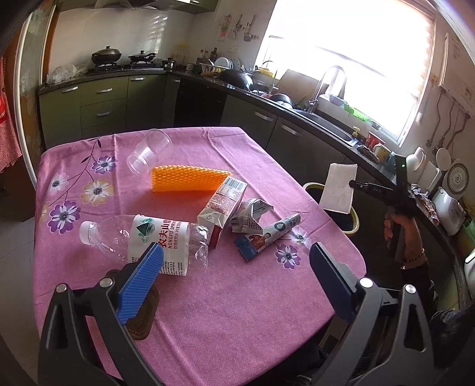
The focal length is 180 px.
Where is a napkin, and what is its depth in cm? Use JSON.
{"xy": [338, 187], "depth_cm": 41.0}
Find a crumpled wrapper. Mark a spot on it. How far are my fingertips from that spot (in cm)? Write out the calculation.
Where the fingertips would meet: pixel (235, 241), depth ≈ 13.1 cm
Crumpled wrapper: pixel (249, 214), depth ≈ 28.0 cm
Ahead = object depth − fingertip depth = 28.0 − 13.1 = 14.9 cm
Right of the fingertips ≈ 2.2 cm
Down from the fingertips ≈ -0.4 cm
Straight-line distance = √(ahead² + right² + down²) = √(14.9² + 2.2² + (-0.4)²) = 15.1 cm
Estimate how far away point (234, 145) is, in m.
0.533
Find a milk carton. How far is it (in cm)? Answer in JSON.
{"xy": [223, 205], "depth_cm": 25.6}
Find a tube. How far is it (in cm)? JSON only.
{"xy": [267, 235], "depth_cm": 28.0}
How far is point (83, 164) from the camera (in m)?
0.302
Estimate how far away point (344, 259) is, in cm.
30.6
